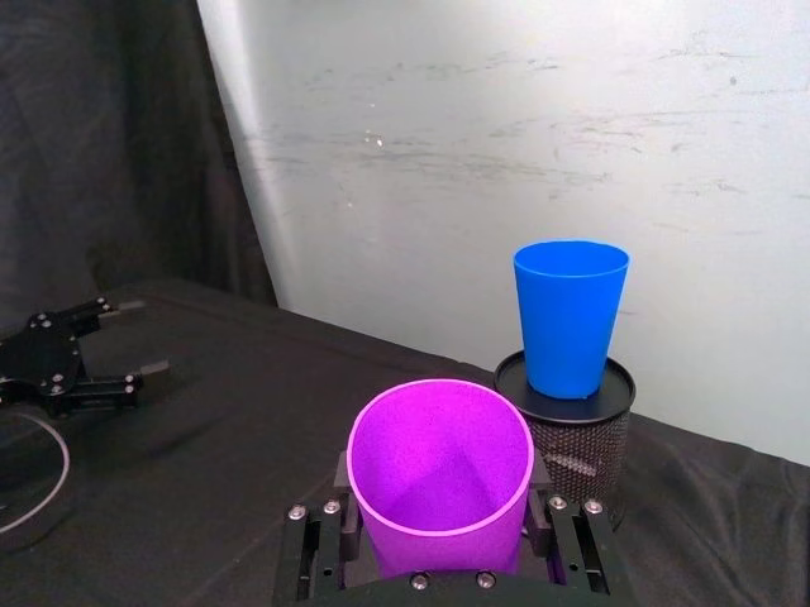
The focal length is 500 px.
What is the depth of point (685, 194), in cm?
60.1
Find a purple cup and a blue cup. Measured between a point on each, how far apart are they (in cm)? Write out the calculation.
Purple cup: pixel (439, 455), depth ~ 16.9 cm
Blue cup: pixel (570, 278), depth ~ 25.7 cm
Offset in the image plane ~ 9.8 cm
Depth offset = 25.7 - 16.9 = 8.8 cm
Distance = sqrt(offset in the image plane**2 + depth offset**2) = sqrt(9.8**2 + 8.8**2) = 13.2 cm
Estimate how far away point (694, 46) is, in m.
0.543
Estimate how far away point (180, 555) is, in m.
0.326
